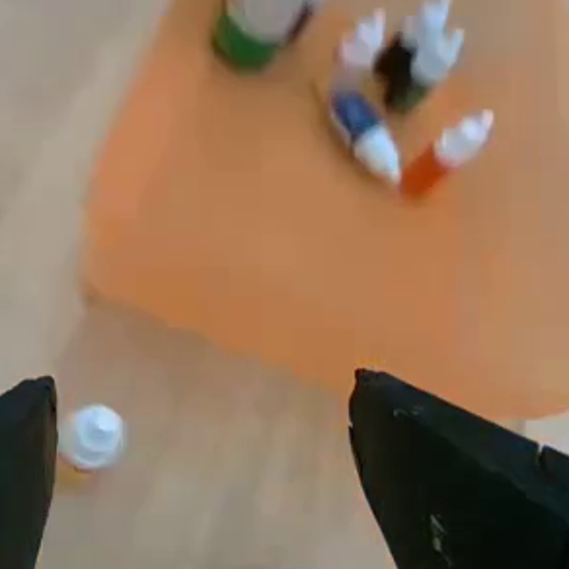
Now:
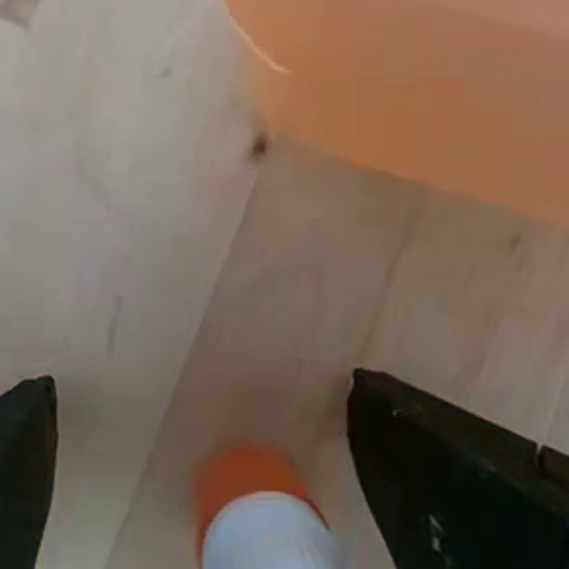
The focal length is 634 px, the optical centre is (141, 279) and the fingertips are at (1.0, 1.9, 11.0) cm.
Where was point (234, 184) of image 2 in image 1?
[75, 317]
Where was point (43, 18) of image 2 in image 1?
out of view
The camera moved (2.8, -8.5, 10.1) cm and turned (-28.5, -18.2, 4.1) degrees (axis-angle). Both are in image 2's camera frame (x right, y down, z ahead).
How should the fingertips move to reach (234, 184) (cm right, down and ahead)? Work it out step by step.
Match in image 1: (75, 317)
Lens distortion: small
With the camera's turn undone = (75, 317) rotated by (28.5, 18.2, -4.1) degrees = (277, -25)
Parallax in y = -25 - 184 = -209 px
Pixels from centre = -25 - 279 = -304 px
Depth = (focal length * move down - pixels from centre * move ahead) / parallax = (634 * (-8.5) - (-304) * 10.1) / (-209) = (-5389 - (-3070.4)) / (-209) = -2318.6 / (-209) = 11.1 cm
Right of the camera = (x - centre x) * depth / focal length = (234 - 141) * 11.1 / 634 = 1.6 cm
Down from the camera = (y - centre y) * depth / focal length = (184 - 279) * 11.1 / 634 = -1.7 cm
From the fingertips = (right, down, depth) - fingertips = (1.6, -1.7, 11.1) - (1.0, 1.9, 11.0) = (0.6, -3.6, 0.1) cm
Would the fingertips close on that exact spot? no
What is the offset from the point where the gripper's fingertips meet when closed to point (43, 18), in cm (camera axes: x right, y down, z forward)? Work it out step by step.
Match in image 1: out of view, so can't triangulate
Depth ≈ 10.5 cm
Right of the camera = (x - centre x) * depth / focal length = (43 - 141) * 10.5 / 634 = -1.6 cm
Down from the camera = (y - centre y) * depth / focal length = (18 - 279) * 10.5 / 634 = -4.3 cm
From the fingertips = (right, down, depth) - fingertips = (-1.6, -4.3, 10.5) - (1.0, 1.9, 11.0) = (-2.6, -6.2, -0.5) cm
Would the fingertips close on that exact spot? no
